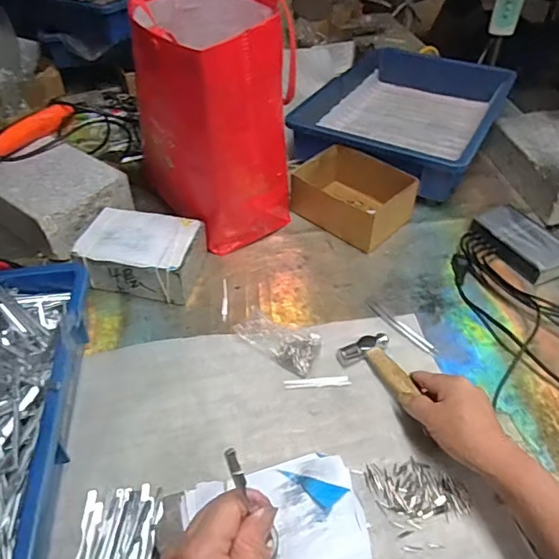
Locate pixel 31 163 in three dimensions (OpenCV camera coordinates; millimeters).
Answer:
(-355, -167, 692)

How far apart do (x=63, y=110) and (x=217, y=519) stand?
2.166ft

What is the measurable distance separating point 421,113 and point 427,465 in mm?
685

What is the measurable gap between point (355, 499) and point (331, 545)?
1.55 inches

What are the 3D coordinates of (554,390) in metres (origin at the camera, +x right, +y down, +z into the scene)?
(0.292, 0.118, 0.533)

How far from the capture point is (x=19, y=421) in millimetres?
438

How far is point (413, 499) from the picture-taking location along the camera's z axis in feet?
1.494

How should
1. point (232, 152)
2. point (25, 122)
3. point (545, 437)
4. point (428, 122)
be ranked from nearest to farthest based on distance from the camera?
1. point (545, 437)
2. point (232, 152)
3. point (25, 122)
4. point (428, 122)

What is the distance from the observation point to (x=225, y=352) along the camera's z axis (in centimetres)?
56.2

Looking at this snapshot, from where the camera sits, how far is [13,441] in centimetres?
42.9

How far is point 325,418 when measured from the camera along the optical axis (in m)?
0.507

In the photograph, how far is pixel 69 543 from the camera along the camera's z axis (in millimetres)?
421

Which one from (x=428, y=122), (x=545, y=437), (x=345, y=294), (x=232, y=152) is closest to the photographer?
(x=545, y=437)

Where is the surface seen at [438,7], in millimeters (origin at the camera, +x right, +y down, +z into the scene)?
(602, -1032, 1859)

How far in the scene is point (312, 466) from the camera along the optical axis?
431 mm

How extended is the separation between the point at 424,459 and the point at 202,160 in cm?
40.0

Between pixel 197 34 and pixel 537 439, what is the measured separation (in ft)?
2.158

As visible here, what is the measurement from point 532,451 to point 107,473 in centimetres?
41.2

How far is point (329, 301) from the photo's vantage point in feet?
2.038

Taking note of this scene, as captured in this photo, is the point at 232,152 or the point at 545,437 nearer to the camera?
the point at 545,437

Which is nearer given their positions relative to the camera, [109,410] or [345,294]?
[109,410]

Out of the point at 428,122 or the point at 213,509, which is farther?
the point at 428,122

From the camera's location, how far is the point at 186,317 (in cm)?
60.4
